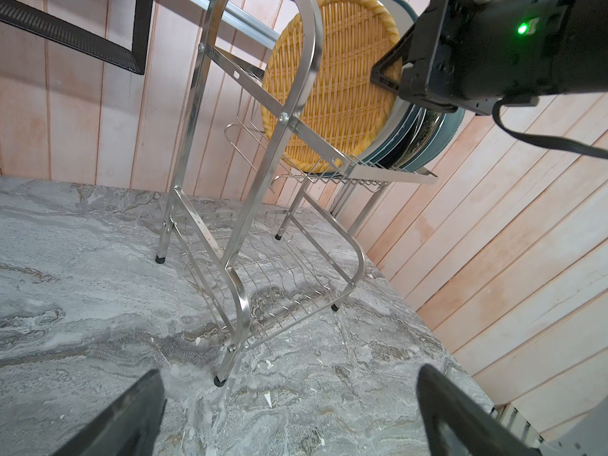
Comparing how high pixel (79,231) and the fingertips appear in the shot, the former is higher.
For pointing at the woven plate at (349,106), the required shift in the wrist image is up.
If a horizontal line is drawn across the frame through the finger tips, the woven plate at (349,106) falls above it.
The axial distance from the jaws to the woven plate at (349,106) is 25 cm.
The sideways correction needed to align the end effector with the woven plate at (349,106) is 7 cm right.
